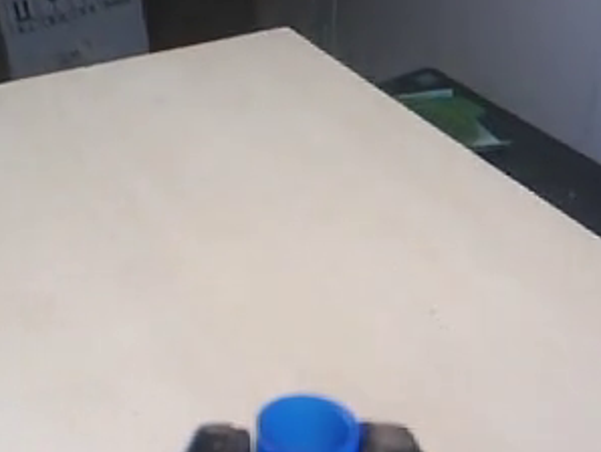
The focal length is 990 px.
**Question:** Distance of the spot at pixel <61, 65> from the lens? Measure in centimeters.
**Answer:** 143.8 centimeters

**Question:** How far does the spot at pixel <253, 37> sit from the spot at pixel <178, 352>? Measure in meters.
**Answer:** 0.369 meters

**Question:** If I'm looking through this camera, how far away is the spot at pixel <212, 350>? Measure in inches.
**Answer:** 17.4 inches

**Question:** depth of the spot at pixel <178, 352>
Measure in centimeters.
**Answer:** 44.0 centimeters

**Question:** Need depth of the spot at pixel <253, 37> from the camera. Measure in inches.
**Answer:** 29.6 inches

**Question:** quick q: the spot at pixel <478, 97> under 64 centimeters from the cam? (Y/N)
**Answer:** N

